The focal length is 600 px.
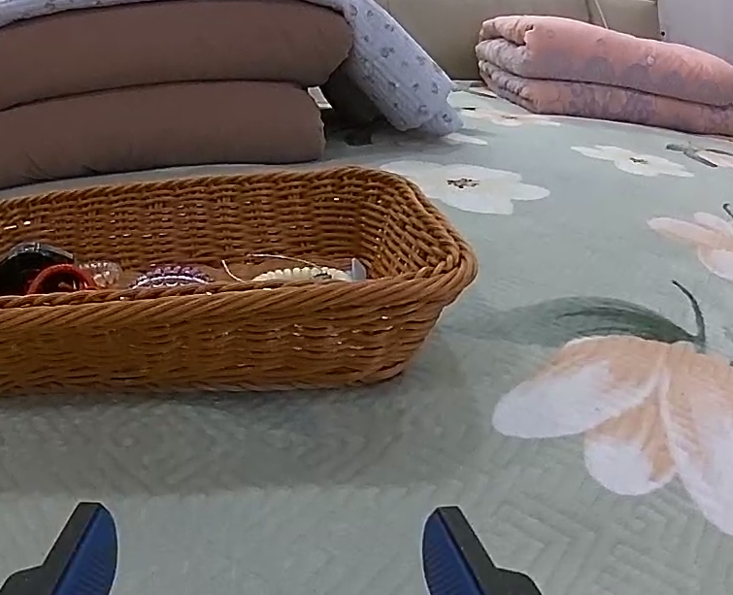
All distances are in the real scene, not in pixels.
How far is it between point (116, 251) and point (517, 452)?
0.29 metres

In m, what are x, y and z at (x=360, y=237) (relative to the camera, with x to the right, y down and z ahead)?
(-0.003, -0.040, 0.394)

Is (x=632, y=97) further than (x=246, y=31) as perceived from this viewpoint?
Yes

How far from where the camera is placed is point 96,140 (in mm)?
660

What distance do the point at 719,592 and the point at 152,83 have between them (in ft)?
2.41

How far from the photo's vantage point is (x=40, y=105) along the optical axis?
64.5 centimetres

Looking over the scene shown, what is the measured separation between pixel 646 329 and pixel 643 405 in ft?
0.28

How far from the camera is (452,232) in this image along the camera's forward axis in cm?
28.4

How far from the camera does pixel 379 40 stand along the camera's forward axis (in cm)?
71.9

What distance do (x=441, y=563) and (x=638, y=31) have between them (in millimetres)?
2057

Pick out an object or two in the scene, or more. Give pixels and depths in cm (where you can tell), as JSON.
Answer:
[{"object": "wicker basket", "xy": [179, 338], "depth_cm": 24.2}, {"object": "floral quilt", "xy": [672, 574], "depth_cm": 17.6}, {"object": "jewelry", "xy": [169, 277]}]

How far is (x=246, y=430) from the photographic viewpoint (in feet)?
0.80

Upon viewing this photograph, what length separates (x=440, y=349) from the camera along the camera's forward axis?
1.013ft

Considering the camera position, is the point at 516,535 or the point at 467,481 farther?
the point at 467,481

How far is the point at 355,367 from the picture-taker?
267 millimetres

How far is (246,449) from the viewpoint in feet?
0.77

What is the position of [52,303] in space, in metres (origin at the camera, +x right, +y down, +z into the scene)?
(-0.125, 0.000, 0.217)

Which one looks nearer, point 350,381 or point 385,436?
point 385,436
